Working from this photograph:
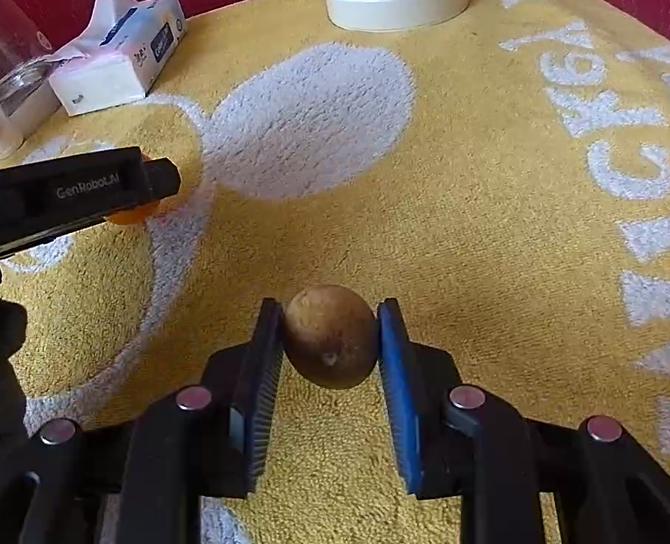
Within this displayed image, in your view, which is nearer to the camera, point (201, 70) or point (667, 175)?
point (667, 175)

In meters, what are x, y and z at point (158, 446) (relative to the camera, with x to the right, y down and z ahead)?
(-0.029, 0.030, 0.068)

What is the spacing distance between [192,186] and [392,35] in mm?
185

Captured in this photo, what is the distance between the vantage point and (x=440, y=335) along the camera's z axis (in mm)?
159

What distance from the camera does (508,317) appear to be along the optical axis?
156mm

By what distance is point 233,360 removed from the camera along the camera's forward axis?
0.097 meters

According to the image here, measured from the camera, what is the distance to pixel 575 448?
71mm

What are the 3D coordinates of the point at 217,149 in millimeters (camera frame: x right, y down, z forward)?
(-69, -70, 251)

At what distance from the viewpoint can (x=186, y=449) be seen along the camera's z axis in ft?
0.230

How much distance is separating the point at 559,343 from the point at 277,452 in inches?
4.06

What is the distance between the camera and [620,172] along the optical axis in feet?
0.585

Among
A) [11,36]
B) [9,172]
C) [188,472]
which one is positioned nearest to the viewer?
[188,472]

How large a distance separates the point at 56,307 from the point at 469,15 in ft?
1.131

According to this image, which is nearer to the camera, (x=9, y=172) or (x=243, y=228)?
(x=9, y=172)

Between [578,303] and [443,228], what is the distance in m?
0.065

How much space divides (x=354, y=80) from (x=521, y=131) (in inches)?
4.33

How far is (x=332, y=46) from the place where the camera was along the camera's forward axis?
0.998 feet

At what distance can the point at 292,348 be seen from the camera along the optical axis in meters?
0.111

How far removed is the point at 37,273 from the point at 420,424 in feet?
0.797

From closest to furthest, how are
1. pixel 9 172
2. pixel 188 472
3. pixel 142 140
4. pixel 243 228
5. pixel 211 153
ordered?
pixel 188 472 → pixel 9 172 → pixel 243 228 → pixel 211 153 → pixel 142 140

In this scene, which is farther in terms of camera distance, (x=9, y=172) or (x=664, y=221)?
(x=664, y=221)

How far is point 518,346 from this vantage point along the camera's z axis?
0.148 metres

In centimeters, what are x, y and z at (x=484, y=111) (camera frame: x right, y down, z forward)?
(8.2, -8.5, 22.5)
